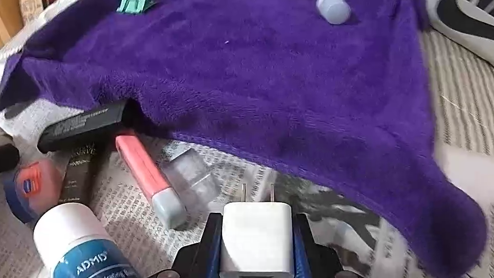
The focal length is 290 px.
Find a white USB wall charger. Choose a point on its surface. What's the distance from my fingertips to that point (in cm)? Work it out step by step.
Where the fingertips would meet: at (259, 227), depth ≈ 12.9 cm
White USB wall charger: at (256, 243), depth ≈ 9.9 cm
Ahead = object depth - fingertip depth = 9.9 - 12.9 = -3.0 cm
Right of the fingertips ≈ -0.2 cm
Down from the fingertips ≈ -0.3 cm
Distance = sqrt(ahead^2 + right^2 + down^2) = sqrt((-3.0)^2 + (-0.2)^2 + (-0.3)^2) = 3.0 cm
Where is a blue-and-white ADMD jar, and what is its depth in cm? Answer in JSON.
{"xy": [84, 254], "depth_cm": 9.1}
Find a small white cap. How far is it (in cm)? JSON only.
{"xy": [331, 8], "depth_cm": 21.6}
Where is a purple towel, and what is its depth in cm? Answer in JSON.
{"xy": [251, 71], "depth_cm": 19.3}
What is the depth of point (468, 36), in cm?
19.5
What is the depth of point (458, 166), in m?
0.137
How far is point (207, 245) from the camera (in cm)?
9.5
